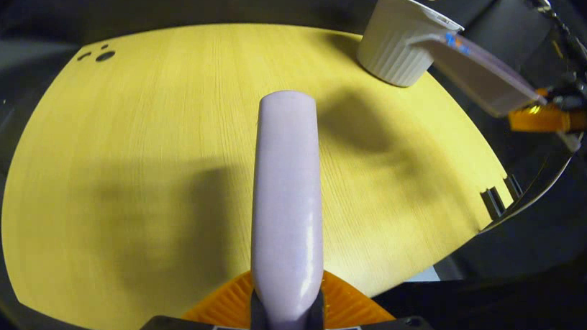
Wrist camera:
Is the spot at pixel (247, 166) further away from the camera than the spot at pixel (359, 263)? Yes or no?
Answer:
yes
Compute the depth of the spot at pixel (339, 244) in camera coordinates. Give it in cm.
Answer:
approximately 24.9 centimetres
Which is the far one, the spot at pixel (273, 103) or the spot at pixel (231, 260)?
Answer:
the spot at pixel (231, 260)
